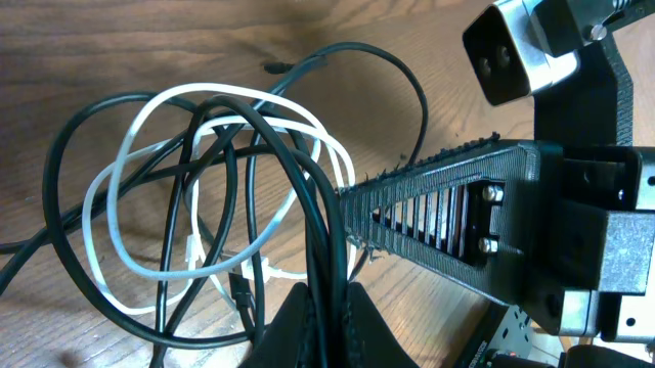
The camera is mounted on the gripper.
Compared with the spot at column 536, row 333, is the spot at column 214, row 74 closer to the camera? Write 1 for yes and 0 for no. -> 1
Compared with the spot at column 8, row 251, is the spot at column 419, row 104 closer to the camera? Write 1 for yes and 0 for no. -> 0
Compared with the spot at column 186, row 152, is the spot at column 532, row 102 closer to the camera? Write 1 for yes and 0 for no. -> 0
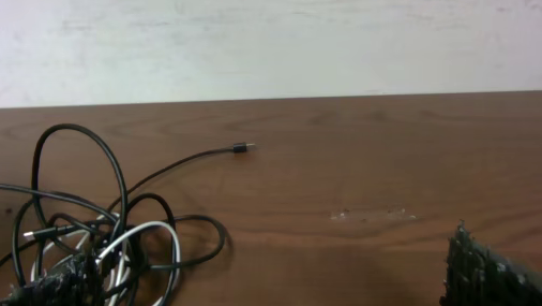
Compared with the spot at column 307, row 140, is the spot at column 105, row 125 closer to the camera? Write 1 for yes and 0 for no. -> 0
Compared with the spot at column 131, row 71, is the spot at column 379, row 153 closer to the camera? Write 1 for yes and 0 for no. -> 1
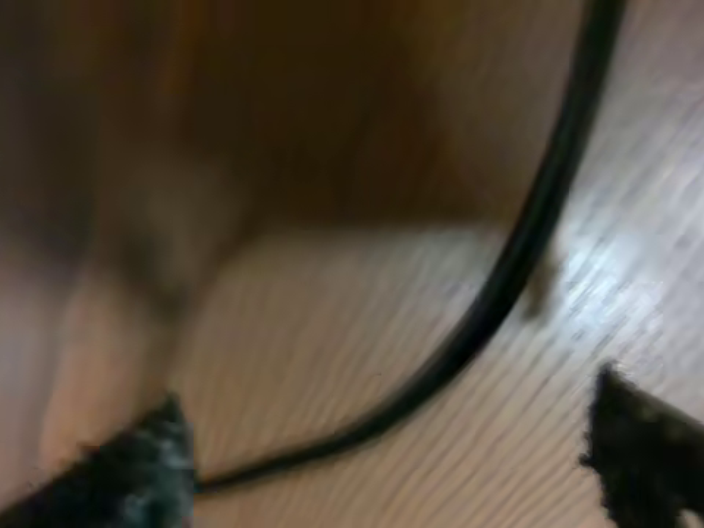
Compared with the spot at column 247, row 264, is the spot at column 352, row 424 closer to the camera? Write 1 for yes and 0 for no. -> 0
Compared with the spot at column 21, row 330, is the spot at column 641, row 185 closer to the camera? Write 1 for yes and 0 for no. -> 1
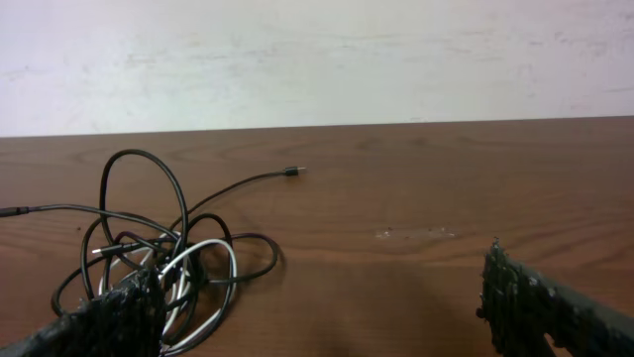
Compared with the spot at column 313, row 282, is the spot at column 525, row 23 closer to the camera? Write 1 for yes and 0 for no. -> 0
Compared with the spot at column 249, row 256, is the spot at column 388, row 136 closer to the camera? Write 1 for yes and 0 for no. -> 0
